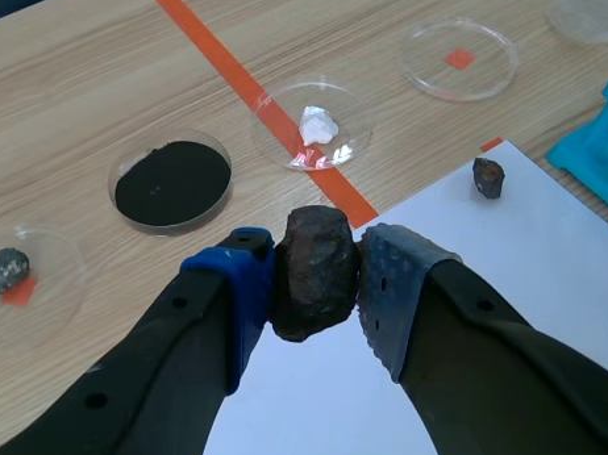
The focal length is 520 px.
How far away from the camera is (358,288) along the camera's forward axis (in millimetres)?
148

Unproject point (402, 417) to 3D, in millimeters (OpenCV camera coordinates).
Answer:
(53, 104, 280)

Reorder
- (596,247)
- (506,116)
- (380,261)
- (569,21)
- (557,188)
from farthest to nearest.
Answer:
(569,21)
(506,116)
(557,188)
(596,247)
(380,261)

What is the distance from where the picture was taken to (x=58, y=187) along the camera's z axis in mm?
371

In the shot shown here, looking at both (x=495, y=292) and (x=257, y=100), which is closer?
(x=495, y=292)

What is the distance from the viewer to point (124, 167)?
1.246 feet

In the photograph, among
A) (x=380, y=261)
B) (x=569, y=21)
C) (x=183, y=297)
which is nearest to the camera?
(x=183, y=297)

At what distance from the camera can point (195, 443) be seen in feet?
0.332

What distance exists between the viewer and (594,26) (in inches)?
17.22

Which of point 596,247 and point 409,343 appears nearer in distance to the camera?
point 409,343

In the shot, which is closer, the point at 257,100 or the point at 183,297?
the point at 183,297

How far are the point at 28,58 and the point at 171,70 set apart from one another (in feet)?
0.446

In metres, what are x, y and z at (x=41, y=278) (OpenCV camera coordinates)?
(-0.173, 0.033, 0.329)

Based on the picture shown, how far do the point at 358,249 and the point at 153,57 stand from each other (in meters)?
0.370

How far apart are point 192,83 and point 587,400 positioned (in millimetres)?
405

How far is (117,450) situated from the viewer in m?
0.066

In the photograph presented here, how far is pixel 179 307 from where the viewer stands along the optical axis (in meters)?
0.102

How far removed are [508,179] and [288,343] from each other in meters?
0.194

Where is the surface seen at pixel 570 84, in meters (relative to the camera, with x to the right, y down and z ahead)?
(0.207, -0.111, 0.421)

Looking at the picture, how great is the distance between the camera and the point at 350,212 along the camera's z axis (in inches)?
13.99

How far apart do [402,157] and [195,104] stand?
0.553 feet

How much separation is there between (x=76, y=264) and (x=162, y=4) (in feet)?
0.932

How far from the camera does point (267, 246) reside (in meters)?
0.135
